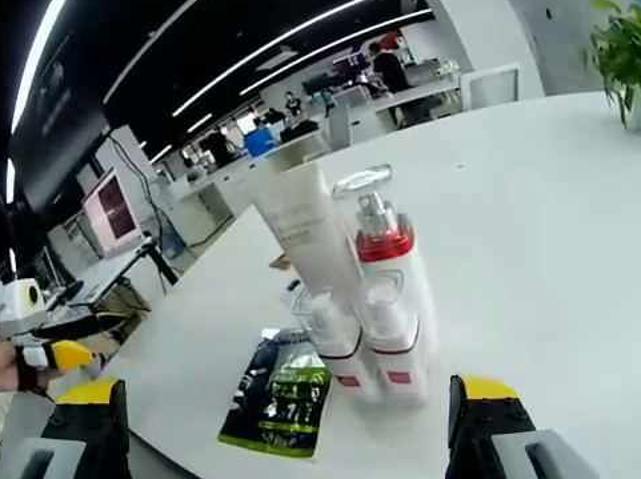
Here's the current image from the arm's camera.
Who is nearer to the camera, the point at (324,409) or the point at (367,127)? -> point at (324,409)
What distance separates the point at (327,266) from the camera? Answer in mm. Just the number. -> 202
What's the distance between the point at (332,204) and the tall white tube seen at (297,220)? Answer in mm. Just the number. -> 27
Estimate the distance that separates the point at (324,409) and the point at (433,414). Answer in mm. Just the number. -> 98
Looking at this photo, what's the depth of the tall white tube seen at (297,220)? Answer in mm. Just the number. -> 193
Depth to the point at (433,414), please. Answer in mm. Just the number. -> 175
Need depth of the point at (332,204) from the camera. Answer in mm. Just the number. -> 182
